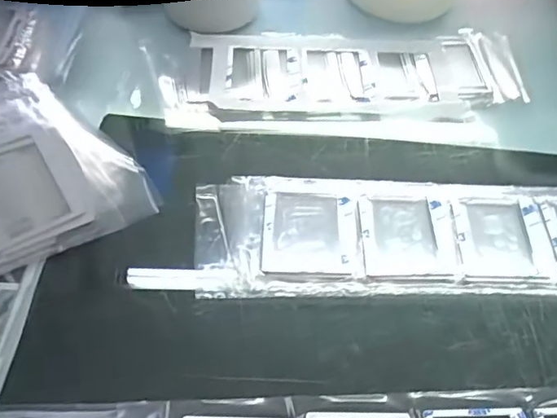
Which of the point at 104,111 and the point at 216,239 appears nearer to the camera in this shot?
the point at 216,239

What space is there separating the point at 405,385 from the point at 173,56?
32.4cm

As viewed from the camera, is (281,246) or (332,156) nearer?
(281,246)

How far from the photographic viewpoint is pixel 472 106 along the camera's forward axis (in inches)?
16.86

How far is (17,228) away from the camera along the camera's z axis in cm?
34.5

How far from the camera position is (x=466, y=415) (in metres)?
0.28

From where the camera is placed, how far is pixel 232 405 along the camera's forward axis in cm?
29.3

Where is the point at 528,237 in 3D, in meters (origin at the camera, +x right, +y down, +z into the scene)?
(0.172, 0.020, 0.348)

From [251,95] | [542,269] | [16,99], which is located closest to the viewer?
[542,269]

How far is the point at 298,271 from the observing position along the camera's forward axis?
13.12 inches

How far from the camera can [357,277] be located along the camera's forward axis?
332 millimetres

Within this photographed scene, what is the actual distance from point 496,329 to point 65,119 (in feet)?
1.06

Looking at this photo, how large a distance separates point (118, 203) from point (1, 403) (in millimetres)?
135

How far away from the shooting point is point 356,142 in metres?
0.41

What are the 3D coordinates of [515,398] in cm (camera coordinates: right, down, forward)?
(13.6, 10.9, 28.9)

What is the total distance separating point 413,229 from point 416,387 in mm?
106

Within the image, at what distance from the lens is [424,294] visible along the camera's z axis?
32.7cm

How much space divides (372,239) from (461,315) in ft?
0.24

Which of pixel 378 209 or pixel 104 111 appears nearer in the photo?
pixel 378 209

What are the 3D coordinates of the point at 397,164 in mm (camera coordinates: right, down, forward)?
(91, -34, 391)

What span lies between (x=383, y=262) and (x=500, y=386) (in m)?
0.10

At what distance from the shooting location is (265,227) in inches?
13.95

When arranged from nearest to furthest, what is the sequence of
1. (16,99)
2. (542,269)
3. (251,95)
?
(542,269)
(16,99)
(251,95)
